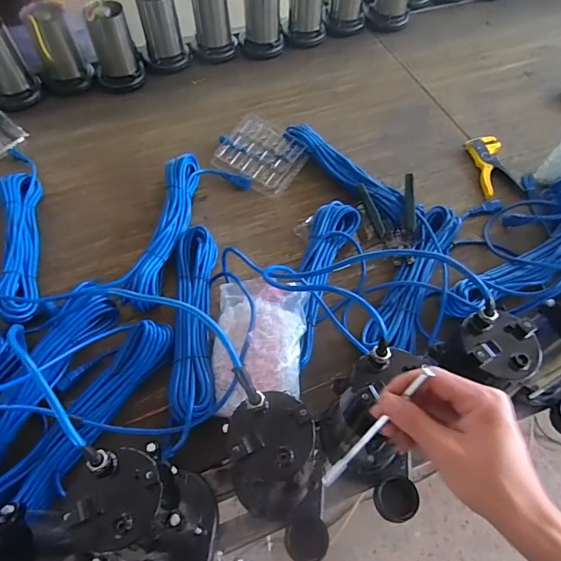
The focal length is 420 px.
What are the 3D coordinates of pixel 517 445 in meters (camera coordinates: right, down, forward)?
(0.171, 0.119, 0.305)

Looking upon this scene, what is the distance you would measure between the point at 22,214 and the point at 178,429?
1.757 feet

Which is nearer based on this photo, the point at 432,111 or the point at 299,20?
the point at 432,111

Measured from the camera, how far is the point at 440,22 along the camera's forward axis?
47.77 inches

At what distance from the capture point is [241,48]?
1.145m

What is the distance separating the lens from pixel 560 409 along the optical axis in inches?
24.32

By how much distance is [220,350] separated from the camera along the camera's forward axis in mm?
635

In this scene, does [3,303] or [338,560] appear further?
[338,560]

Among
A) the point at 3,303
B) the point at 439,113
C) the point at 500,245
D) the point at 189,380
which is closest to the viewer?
the point at 189,380

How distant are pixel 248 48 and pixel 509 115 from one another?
704mm

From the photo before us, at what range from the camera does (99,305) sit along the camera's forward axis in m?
0.708

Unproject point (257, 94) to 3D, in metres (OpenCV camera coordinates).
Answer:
(-0.057, -0.464, 1.058)

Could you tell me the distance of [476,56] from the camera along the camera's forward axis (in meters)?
1.225

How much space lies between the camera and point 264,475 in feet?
1.289

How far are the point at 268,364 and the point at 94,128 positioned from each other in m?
0.735

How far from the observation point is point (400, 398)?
339mm

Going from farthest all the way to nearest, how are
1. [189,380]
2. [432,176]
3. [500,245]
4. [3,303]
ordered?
[432,176], [500,245], [3,303], [189,380]

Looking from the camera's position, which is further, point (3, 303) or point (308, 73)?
point (308, 73)

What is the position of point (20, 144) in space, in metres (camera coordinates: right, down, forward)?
(-0.578, -0.303, 0.942)

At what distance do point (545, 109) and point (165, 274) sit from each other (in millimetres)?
1009

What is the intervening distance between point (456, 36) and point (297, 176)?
747 mm

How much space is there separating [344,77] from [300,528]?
1.085m

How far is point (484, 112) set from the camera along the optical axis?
1004mm
